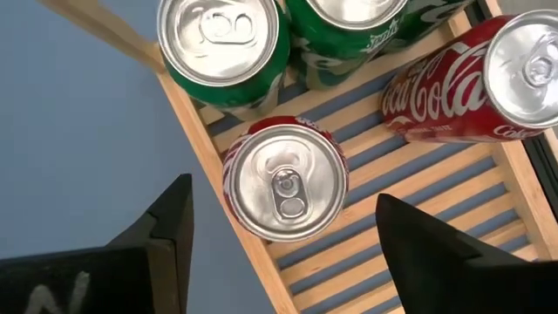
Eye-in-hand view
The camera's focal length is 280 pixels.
What's the z-distance of the canned beverage seen at (285, 170) from the camera?

Approximately 121 millimeters.

Depth of the red Coca-Cola can seen at (473, 94) from the viewer?

I'd estimate 126 millimeters.

The canned beverage seen at (285, 170) — how wide is it in reality?

Approximately 54 millimeters.

Can you measure the canned beverage seen at (285, 170) to the red Coca-Cola can seen at (473, 94)?

That's roughly 91 millimeters.

